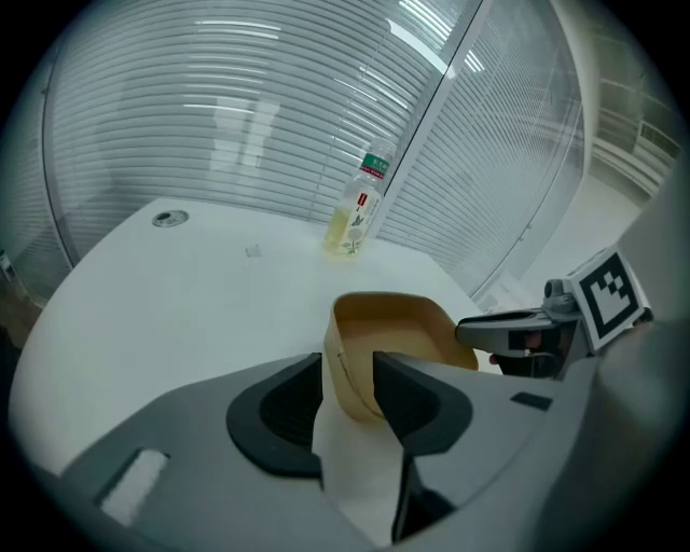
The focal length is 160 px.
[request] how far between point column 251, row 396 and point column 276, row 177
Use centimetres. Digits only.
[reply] 37.8
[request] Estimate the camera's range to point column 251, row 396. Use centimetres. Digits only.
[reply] 4.9
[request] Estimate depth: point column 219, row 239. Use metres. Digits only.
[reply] 0.201
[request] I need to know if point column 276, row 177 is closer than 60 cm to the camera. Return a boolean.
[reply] true
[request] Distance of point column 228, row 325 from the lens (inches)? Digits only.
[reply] 5.0
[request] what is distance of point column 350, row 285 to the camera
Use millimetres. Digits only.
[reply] 246
